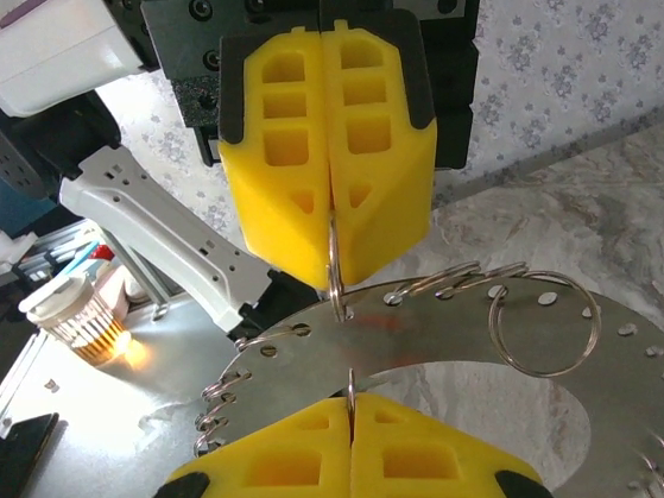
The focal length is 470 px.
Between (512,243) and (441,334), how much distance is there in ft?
1.68

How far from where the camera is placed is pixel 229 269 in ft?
1.44

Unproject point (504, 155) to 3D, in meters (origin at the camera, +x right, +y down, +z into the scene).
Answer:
(0.280, -0.153, 0.743)

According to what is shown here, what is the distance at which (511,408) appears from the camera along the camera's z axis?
0.42 meters

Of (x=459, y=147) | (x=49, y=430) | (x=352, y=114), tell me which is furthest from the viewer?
(x=49, y=430)

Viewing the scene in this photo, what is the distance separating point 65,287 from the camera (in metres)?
0.67

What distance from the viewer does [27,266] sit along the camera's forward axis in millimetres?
1148

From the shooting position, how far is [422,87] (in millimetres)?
110

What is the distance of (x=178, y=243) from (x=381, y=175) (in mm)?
362

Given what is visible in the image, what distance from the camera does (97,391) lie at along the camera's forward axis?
0.67 meters

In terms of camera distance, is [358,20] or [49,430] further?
[49,430]

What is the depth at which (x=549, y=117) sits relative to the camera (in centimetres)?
71.4

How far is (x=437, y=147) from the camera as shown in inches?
6.61

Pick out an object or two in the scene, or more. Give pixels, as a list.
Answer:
- keyring (495,327)

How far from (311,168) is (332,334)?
0.148 ft

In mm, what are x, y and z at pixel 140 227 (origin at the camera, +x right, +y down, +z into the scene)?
(-171, -19, 419)

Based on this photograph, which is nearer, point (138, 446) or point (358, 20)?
point (358, 20)

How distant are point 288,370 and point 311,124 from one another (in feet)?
0.22
